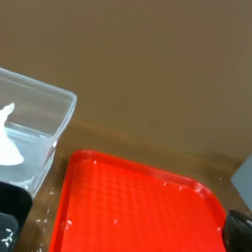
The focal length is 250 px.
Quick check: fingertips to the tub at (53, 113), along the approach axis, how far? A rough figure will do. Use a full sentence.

Along where the gripper points, the separation between its tips and the tub at (53, 113) is 14 inches.

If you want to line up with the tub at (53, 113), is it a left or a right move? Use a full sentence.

Relative to my fingers, the tub at (53, 113) is on my left.

